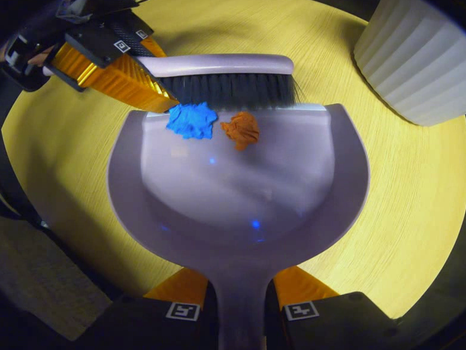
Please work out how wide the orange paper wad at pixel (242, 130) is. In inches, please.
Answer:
It's about 1.2 inches across.
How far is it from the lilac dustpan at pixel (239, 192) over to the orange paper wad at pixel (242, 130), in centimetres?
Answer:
6.3 centimetres or so.
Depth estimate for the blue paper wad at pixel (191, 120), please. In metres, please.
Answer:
Estimated at 0.164 metres.
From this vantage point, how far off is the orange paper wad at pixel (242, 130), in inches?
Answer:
It's 6.6 inches away.
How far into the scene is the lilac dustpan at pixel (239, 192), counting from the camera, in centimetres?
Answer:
Somewhere near 16.4 centimetres.
